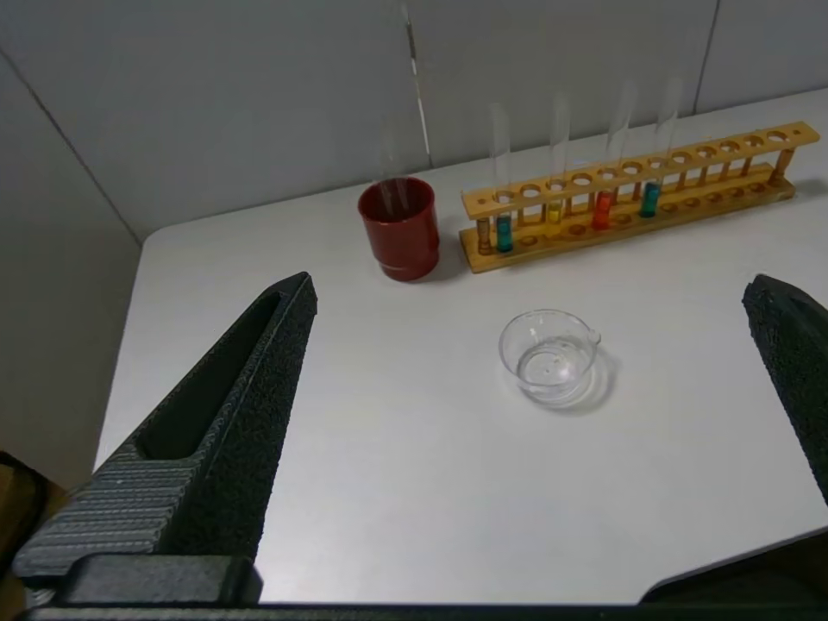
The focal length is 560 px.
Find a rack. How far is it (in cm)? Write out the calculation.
Position in the image: (629, 222)
Edge pixels: (460, 235), (790, 160)
Size in pixels = sqrt((790 - 460)**2 + (235 - 160)**2) = 338 px
Actual size ~ 39.8 cm
Distance from the camera = focal length * actual size / size in pixels = 560 * 39.8 / 338 = 65.9 cm
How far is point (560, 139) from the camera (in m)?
0.759
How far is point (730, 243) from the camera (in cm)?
62.6
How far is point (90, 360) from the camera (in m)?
0.886
